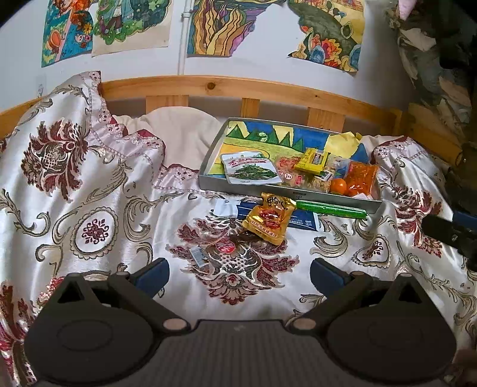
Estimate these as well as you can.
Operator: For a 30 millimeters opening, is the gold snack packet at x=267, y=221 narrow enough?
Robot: no
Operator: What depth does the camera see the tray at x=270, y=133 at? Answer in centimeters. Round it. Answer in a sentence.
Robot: The camera sees the tray at x=270, y=133 at a depth of 53 centimeters.
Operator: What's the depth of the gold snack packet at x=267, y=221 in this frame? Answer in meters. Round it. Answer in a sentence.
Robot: In this image, the depth of the gold snack packet at x=267, y=221 is roughly 0.32 meters.
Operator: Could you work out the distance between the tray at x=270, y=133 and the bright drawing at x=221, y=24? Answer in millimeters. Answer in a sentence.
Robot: The distance from the tray at x=270, y=133 to the bright drawing at x=221, y=24 is 344 millimeters.
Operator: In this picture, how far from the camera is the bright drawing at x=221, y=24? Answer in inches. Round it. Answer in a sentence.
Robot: The bright drawing at x=221, y=24 appears at a camera distance of 17 inches.
